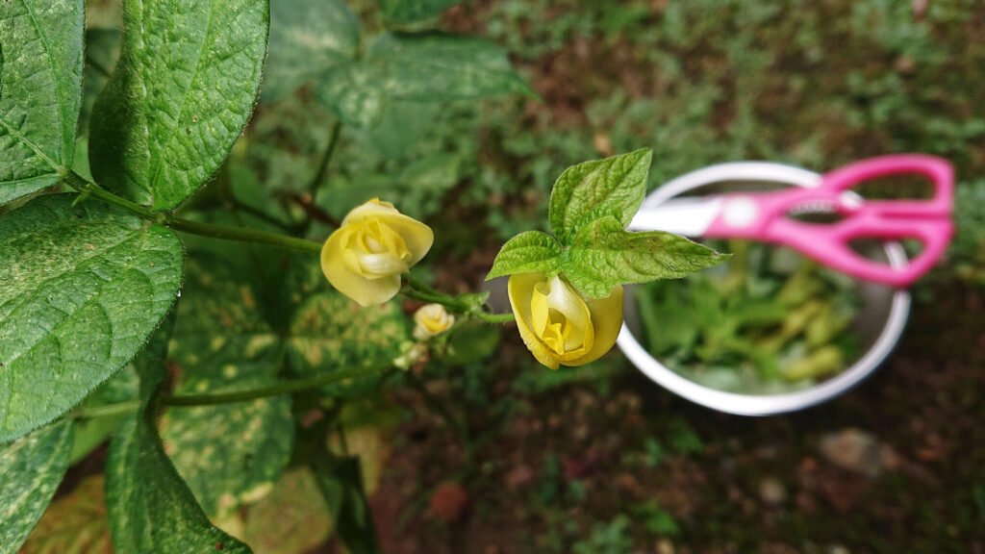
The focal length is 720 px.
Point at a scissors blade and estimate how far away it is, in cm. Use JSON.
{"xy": [679, 215], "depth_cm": 35.5}
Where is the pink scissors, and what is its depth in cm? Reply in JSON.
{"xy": [827, 198], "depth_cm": 34.5}
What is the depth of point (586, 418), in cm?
37.5
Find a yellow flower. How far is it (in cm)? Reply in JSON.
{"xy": [564, 319], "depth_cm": 13.6}
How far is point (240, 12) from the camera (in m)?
0.136
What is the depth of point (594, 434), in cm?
37.4
